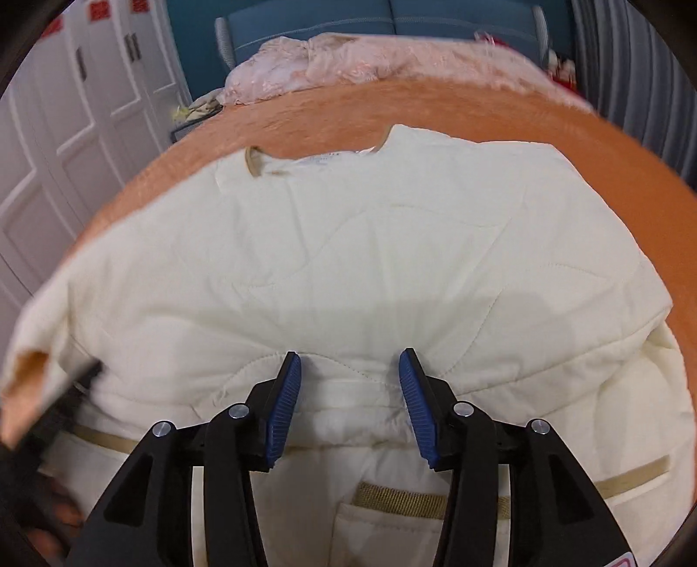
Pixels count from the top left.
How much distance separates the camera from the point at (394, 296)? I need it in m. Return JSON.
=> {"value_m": 0.145}
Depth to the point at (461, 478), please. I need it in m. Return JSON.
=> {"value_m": 0.050}
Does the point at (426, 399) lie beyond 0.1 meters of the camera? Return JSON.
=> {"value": false}
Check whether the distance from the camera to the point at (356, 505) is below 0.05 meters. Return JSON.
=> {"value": false}
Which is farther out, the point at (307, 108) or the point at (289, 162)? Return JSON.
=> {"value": "point at (307, 108)"}
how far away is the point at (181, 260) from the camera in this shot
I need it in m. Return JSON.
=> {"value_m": 0.202}
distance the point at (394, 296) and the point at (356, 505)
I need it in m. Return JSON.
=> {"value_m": 0.105}
